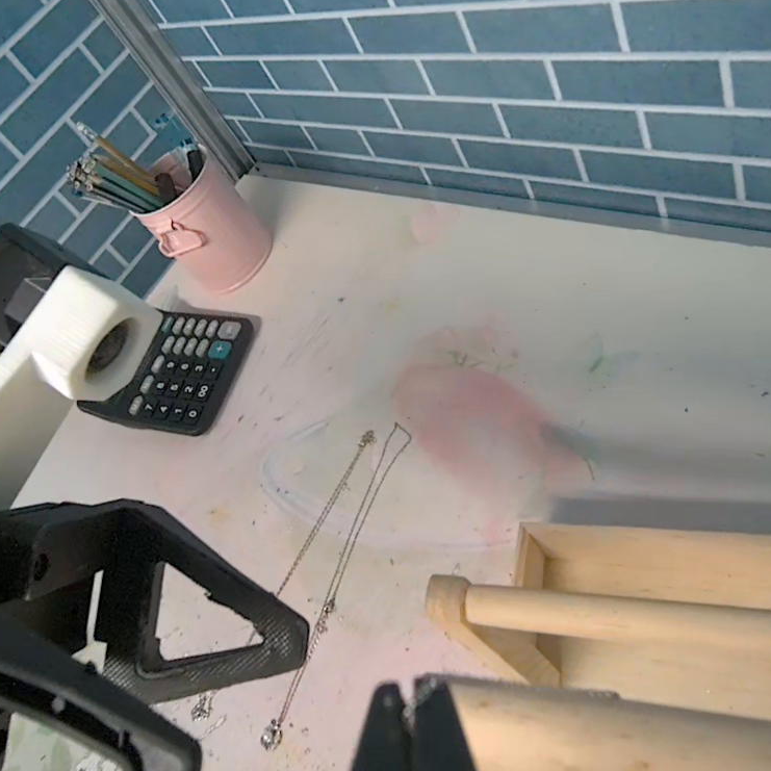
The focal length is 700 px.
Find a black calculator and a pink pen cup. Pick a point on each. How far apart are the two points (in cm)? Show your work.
Black calculator: at (173, 399), depth: about 64.3 cm
Pink pen cup: at (208, 229), depth: about 68.1 cm
Difference in the image plane: about 15.1 cm
Depth difference = 68.1 - 64.3 = 3.8 cm
Straight-line distance = sqrt(difference in the image plane^2 + depth difference^2) = sqrt(15.1^2 + 3.8^2) = 15.6 cm
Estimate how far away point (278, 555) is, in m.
0.519
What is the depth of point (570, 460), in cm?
46.6
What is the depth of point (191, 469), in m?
0.609
